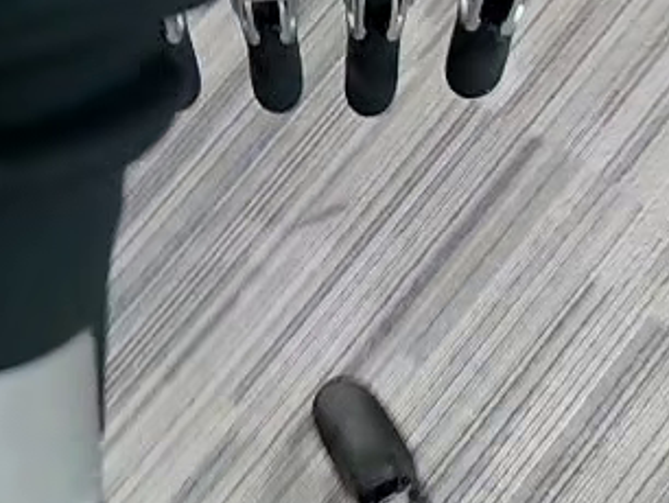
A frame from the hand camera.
Guess how far the surface at (663, 361) is from the lens. Answer in m.
0.586 m or so.
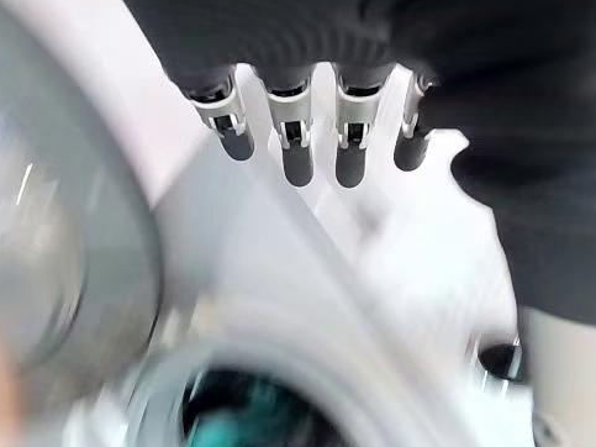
Guess how far the surface at (385, 319) is from the lens. Answer in m.
0.299 m or so.
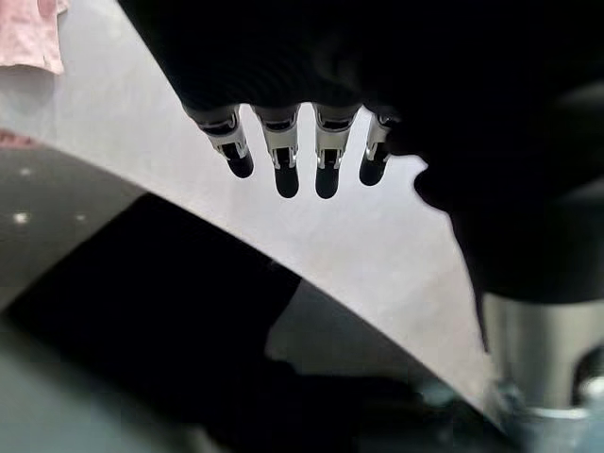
Guess how far the surface at (545, 368) is from the lens. Answer in m.
0.141 m or so.
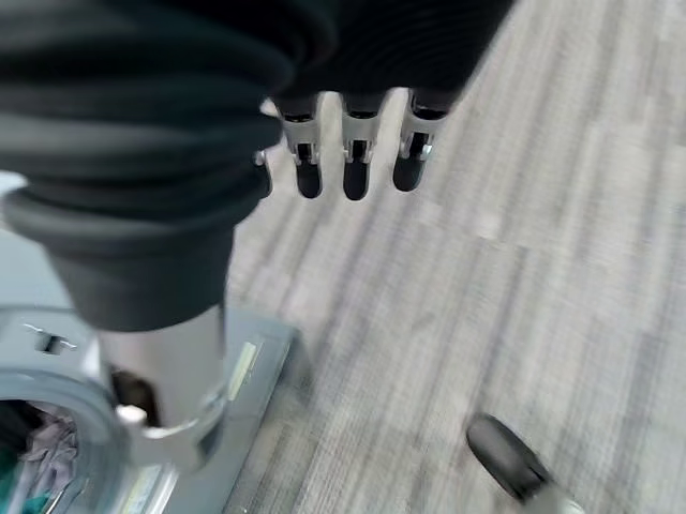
Guess how far the surface at (195, 87) is from the lens. Answer in m.
0.043 m or so.
